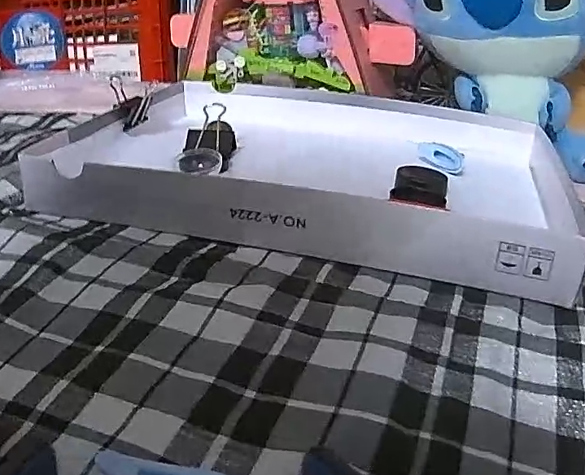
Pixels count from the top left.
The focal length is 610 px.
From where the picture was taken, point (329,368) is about 212 millimeters away.
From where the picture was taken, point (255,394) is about 198 millimeters away.
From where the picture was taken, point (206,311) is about 238 millimeters away.
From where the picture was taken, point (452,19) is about 432 millimeters away.
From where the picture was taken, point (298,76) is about 497 millimeters away.
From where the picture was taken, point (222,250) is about 288 millimeters away.
